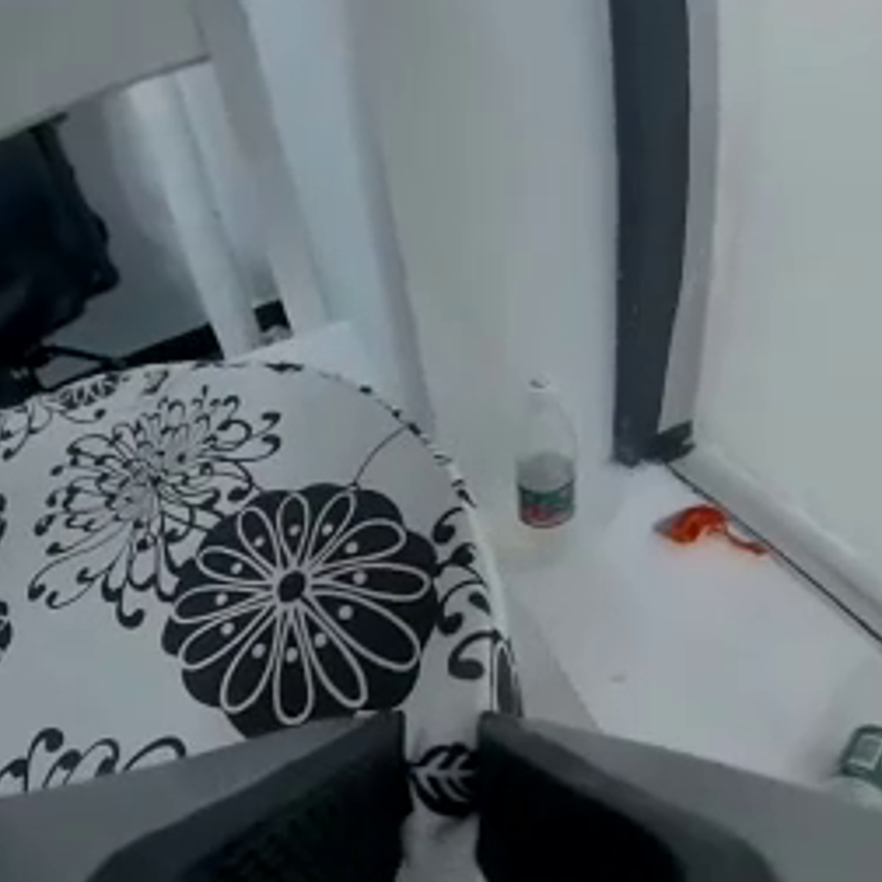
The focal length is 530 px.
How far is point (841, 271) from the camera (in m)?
0.399
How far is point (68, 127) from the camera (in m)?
1.013
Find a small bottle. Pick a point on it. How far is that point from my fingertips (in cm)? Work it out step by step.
Where the fingertips would meet: pixel (416, 697), depth: about 10.7 cm
Small bottle: pixel (544, 439), depth: about 54.7 cm
Forward = object depth - fingertip depth = 54.7 - 10.7 = 44.0 cm
Right of the fingertips: about 10.6 cm
Down from the fingertips: about -6.3 cm
Distance = sqrt(forward^2 + right^2 + down^2) = sqrt(44.0^2 + 10.6^2 + (-6.3)^2) = 45.7 cm
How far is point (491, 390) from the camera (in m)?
0.579
